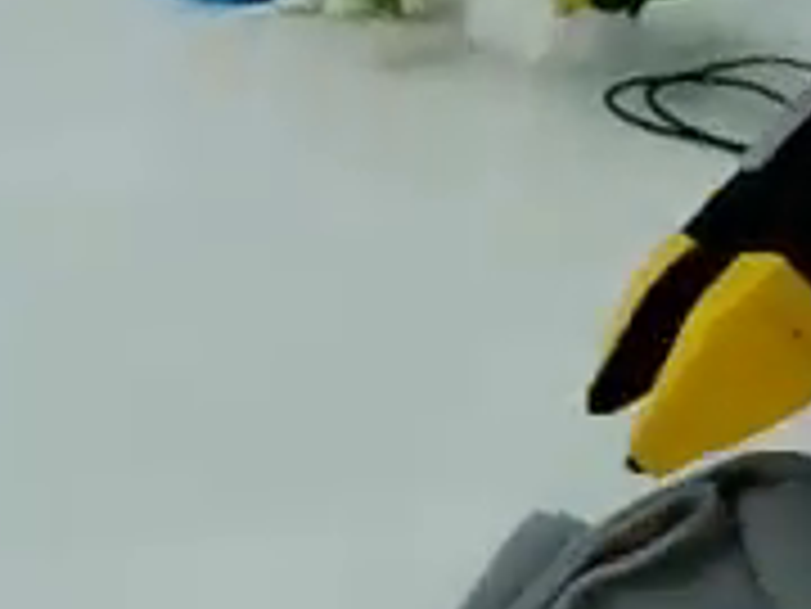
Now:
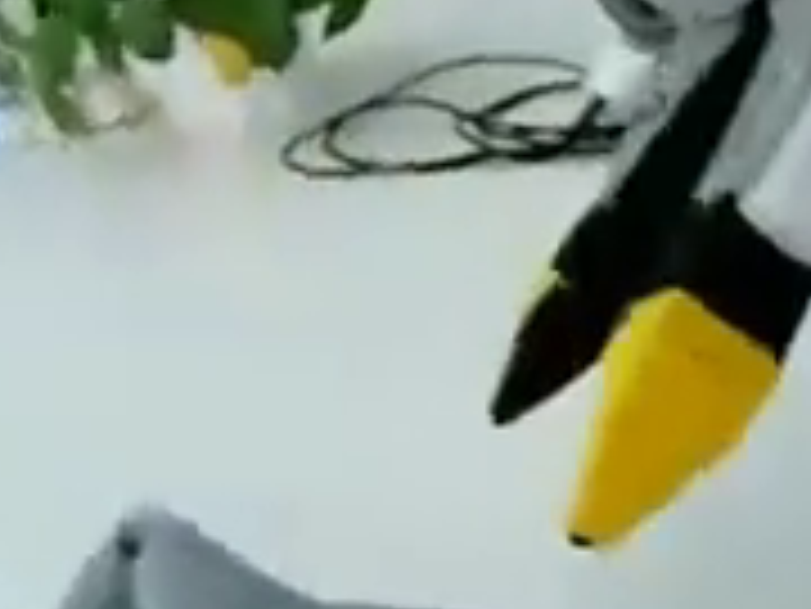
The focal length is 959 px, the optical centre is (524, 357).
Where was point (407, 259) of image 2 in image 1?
hidden
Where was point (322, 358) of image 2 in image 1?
hidden
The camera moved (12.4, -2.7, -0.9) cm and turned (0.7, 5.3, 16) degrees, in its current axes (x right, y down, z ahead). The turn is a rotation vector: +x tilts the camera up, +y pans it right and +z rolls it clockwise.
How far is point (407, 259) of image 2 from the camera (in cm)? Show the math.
In image 1: hidden, so can't triangulate
Estimated depth: about 51.3 cm
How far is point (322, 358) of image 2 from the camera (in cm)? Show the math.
In image 1: hidden, so can't triangulate
Estimated depth: about 43.0 cm
